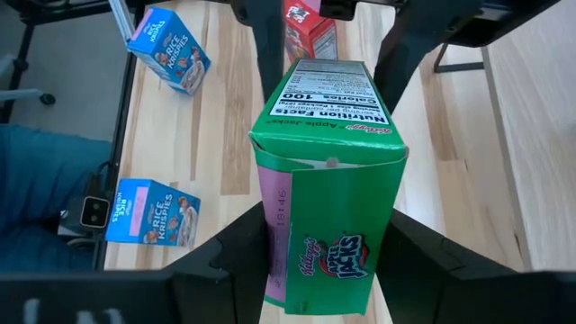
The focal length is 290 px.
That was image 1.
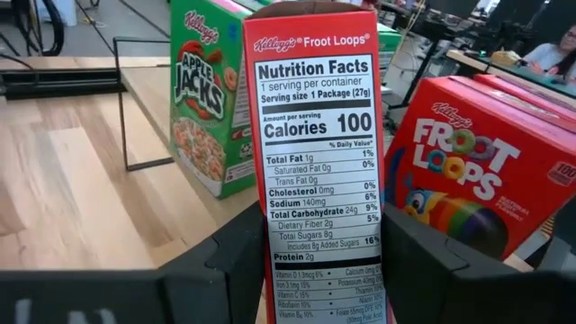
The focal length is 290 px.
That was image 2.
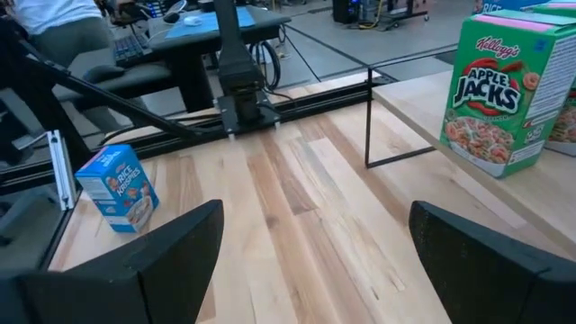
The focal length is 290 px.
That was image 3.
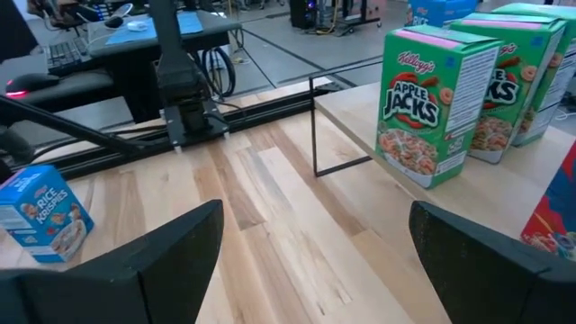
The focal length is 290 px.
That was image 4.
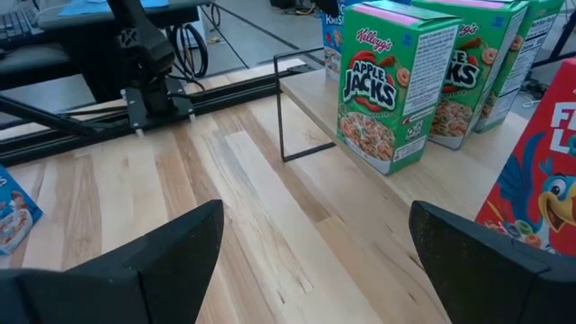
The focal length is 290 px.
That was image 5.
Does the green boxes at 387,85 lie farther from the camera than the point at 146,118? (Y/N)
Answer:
N
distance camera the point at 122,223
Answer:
approximately 41.6 cm
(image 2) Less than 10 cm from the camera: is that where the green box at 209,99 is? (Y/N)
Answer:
N
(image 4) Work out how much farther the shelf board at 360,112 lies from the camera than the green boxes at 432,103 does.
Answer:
approximately 16.8 cm
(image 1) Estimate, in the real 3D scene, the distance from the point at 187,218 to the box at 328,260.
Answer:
approximately 36.2 cm
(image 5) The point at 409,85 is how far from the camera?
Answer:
approximately 19.7 cm
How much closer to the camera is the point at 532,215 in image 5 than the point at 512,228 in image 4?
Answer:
5.7 cm
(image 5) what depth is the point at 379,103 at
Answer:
approximately 22.4 cm
